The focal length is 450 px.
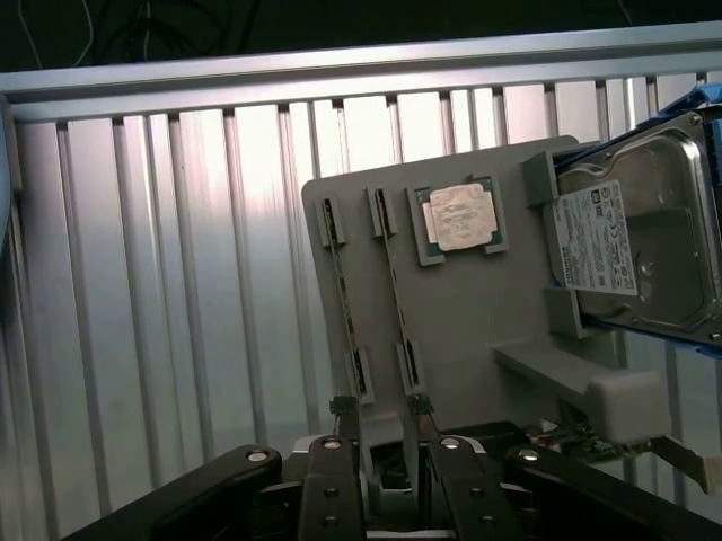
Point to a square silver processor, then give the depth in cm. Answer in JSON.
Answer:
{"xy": [457, 216], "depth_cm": 30.8}

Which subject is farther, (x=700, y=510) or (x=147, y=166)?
(x=700, y=510)

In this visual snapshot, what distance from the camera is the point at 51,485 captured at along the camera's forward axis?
32.2 centimetres

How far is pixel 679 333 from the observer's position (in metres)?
0.21

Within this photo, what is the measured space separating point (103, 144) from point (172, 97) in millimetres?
61

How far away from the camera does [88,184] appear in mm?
319

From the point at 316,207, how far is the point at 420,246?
77 mm

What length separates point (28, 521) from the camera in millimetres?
321

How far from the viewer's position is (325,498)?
0.271ft

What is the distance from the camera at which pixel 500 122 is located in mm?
331

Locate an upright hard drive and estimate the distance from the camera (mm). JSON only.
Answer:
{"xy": [642, 248], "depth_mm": 219}

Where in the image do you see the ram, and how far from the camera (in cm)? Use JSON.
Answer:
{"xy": [344, 303], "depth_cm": 31.6}

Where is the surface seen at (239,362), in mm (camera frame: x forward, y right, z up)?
(327, -88, -64)

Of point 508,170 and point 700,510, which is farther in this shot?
point 700,510

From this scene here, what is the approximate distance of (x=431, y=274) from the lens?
321 mm

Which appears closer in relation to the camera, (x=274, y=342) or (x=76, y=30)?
(x=274, y=342)

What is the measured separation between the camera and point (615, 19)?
3.836 feet

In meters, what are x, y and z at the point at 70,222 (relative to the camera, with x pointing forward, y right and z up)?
(0.320, -0.211, 0.039)

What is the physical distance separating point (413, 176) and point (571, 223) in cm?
11.1

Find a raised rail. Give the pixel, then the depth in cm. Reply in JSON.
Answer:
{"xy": [337, 79], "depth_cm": 32.5}
